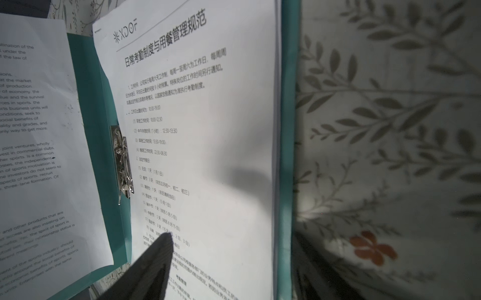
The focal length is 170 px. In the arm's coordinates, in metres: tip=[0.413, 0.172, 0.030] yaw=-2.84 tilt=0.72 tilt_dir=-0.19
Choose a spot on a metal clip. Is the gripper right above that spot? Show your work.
Metal clip: at (119, 141)
Going straight down, the gripper lands at: (247, 226)
Offset right in the image ≈ -0.185 m
Offset up in the image ≈ 0.039 m
Image right, in the arm's axes = (cos(yaw), sin(yaw)) = (cos(-2.84), sin(-2.84)) = (-0.955, -0.297)
Image up, in the arm's axes = (-sin(yaw), cos(yaw)) = (0.297, -0.955)
Move = offset right × image right + offset up × image up = -0.185 × (-0.955, -0.297) + 0.039 × (0.297, -0.955) = (0.188, 0.018) m
New position = tip + move = (0.413, 0.172) + (0.188, 0.018) = (0.601, 0.190) m
Distance to move = √(0.188² + 0.018²) = 0.189 m
Lined up (within 0.02 m)? 0.189 ≥ 0.02, so no
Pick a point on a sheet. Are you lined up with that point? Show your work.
Sheet: at (54, 242)
Going straight down, the gripper lands at: (247, 226)
Offset right in the image ≈ -0.221 m
Offset up in the image ≈ -0.070 m
Image right, in the arm's axes = (cos(yaw), sin(yaw)) = (cos(-2.84), sin(-2.84)) = (-0.955, -0.297)
Image up, in the arm's axes = (-sin(yaw), cos(yaw)) = (0.297, -0.955)
Move = offset right × image right + offset up × image up = -0.221 × (-0.955, -0.297) + (-0.070) × (0.297, -0.955) = (0.190, 0.132) m
New position = tip + move = (0.413, 0.172) + (0.190, 0.132) = (0.603, 0.304) m
Distance to move = √(0.190² + 0.132²) = 0.231 m
Lined up (within 0.02 m)? 0.231 ≥ 0.02, so no
